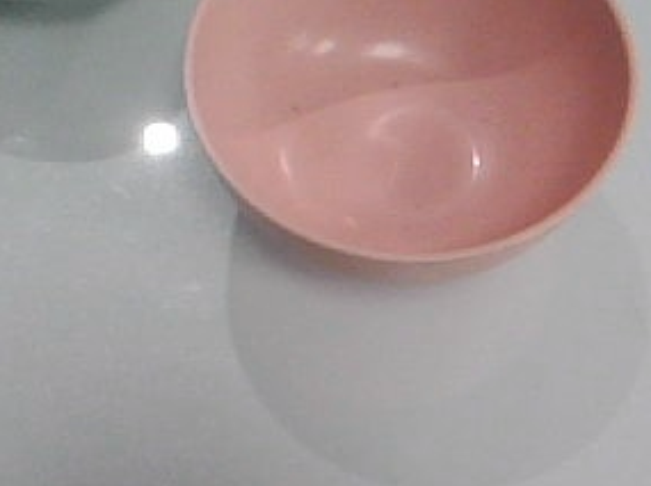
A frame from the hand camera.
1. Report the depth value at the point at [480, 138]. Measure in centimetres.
About 38.4 centimetres from the camera.
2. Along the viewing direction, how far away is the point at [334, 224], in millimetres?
The camera is 366 millimetres from the point at [334, 224].
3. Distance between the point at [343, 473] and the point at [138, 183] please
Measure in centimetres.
Estimated: 12.4 centimetres.
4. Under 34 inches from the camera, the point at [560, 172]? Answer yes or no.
yes
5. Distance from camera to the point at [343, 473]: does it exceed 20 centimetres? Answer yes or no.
yes
